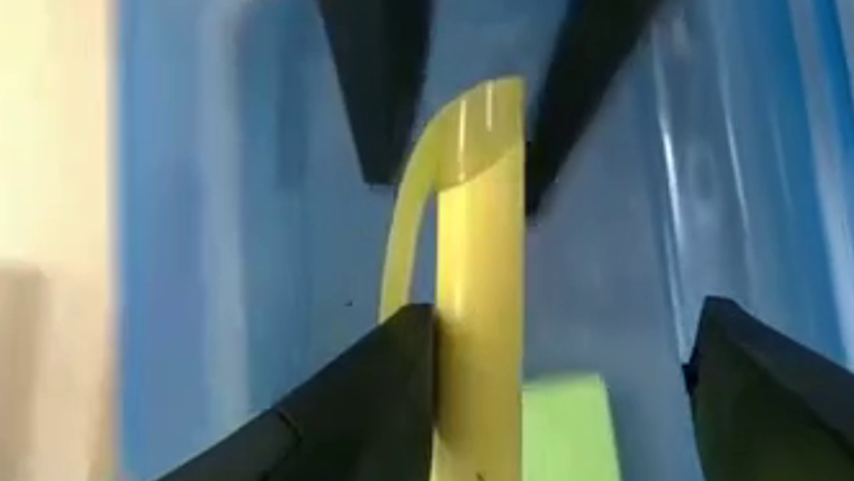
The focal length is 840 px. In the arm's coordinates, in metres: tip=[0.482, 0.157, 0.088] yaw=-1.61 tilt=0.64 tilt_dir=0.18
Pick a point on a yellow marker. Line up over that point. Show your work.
Yellow marker: pixel (466, 158)
Spot straight below the gripper: (587, 373)
Offset right in the image ~ -0.011 m
Offset up in the image ~ 0.021 m
Image right, in the arm's axes = (cos(yaw), sin(yaw)) = (cos(-1.61), sin(-1.61)) = (-0.039, -0.999)
Image up, in the arm's axes = (-sin(yaw), cos(yaw)) = (0.999, -0.039)
Move = offset right * image right + offset up * image up = -0.011 * (-0.039, -0.999) + 0.021 * (0.999, -0.039) = (0.021, 0.010) m
New position = tip + move = (0.482, 0.157) + (0.021, 0.010) = (0.503, 0.167) m
Length of the move = sqrt(0.021**2 + 0.010**2) = 0.023 m
Lined up to begin with (within 0.02 m)? 0.023 >= 0.02, so no
